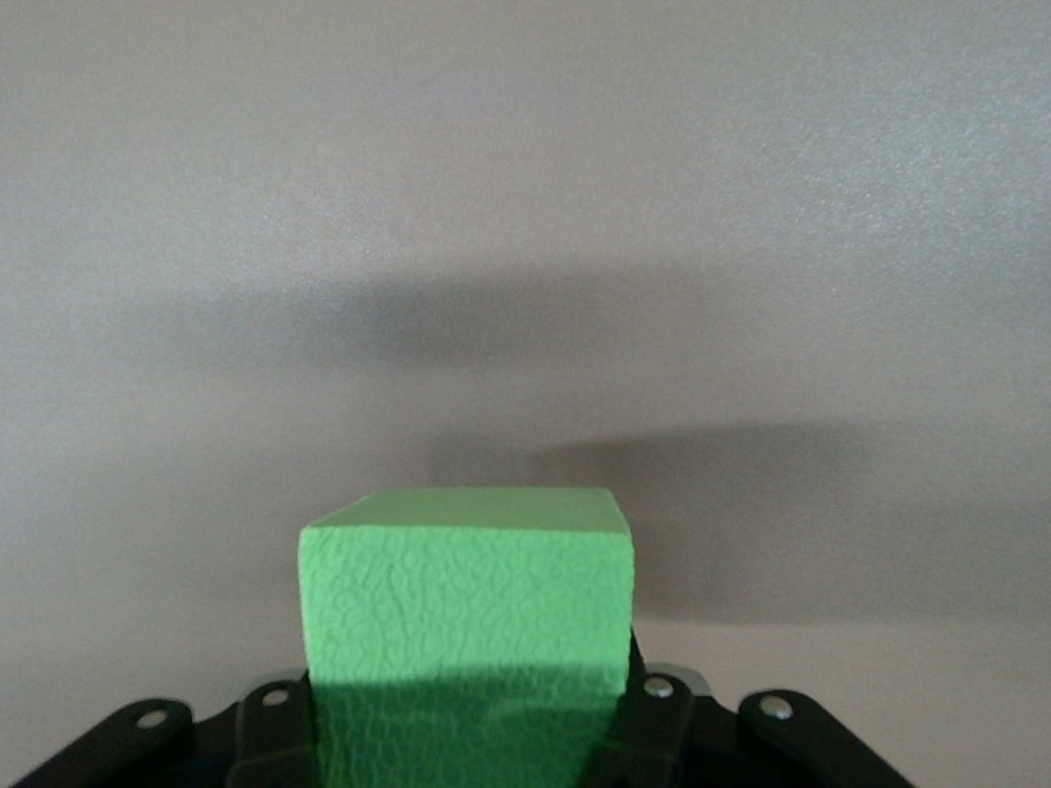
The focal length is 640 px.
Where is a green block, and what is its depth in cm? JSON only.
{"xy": [468, 608], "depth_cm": 11.2}
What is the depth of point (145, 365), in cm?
24.4
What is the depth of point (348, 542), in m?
0.11
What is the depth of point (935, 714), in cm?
20.1
